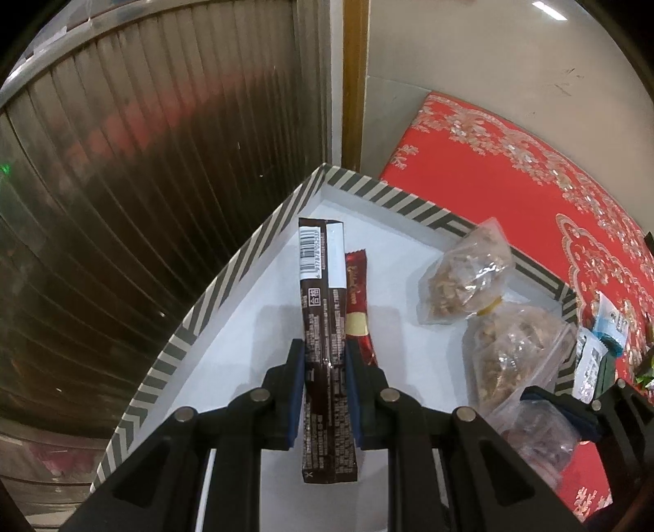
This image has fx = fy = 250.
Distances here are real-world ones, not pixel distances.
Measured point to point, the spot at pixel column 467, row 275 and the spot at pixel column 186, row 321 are one hundred fifty-four millimetres apart.
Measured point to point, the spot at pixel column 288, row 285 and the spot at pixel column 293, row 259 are twenty millimetres apart.
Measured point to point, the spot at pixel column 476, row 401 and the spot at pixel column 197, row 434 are one hundred forty-eight millimetres apart.
